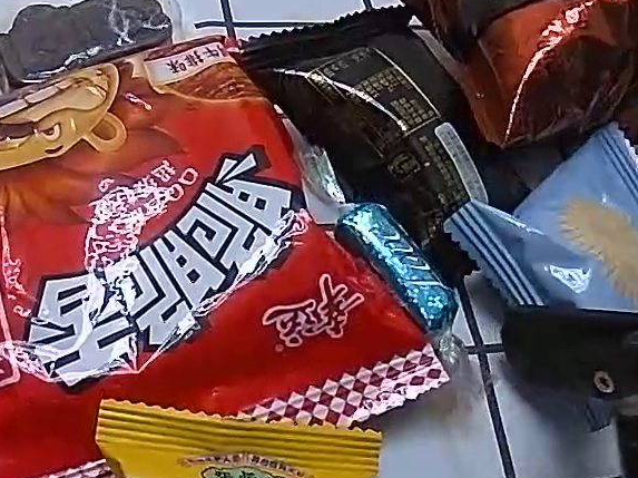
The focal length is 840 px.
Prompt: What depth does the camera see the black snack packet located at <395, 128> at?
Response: 7.5 in or so.

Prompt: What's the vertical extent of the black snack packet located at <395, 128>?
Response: It stands 1.2 in high.

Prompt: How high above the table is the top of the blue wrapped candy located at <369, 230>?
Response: It reaches 0.9 in.

